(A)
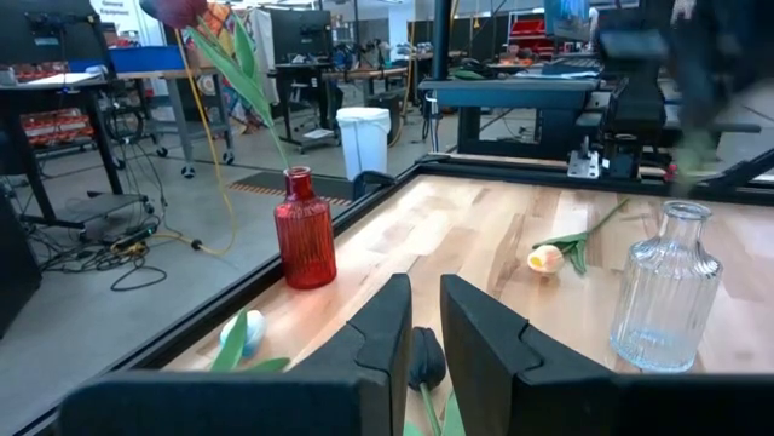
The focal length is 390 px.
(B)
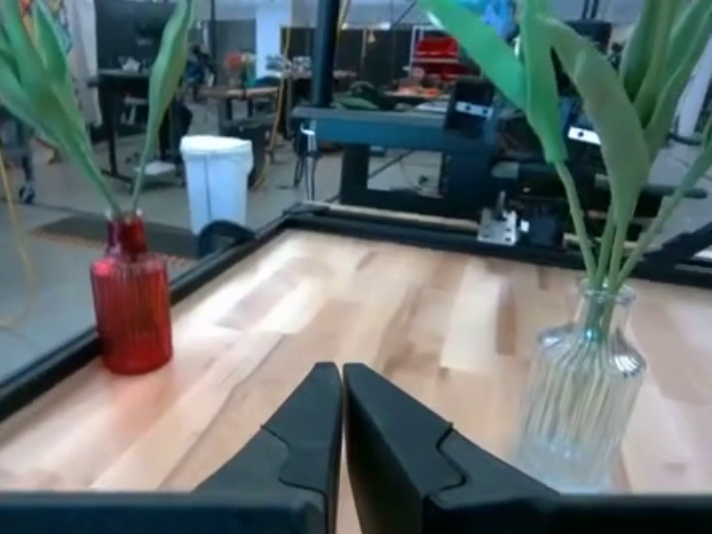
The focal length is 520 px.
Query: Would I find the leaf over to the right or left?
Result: right
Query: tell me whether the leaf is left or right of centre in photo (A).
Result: left
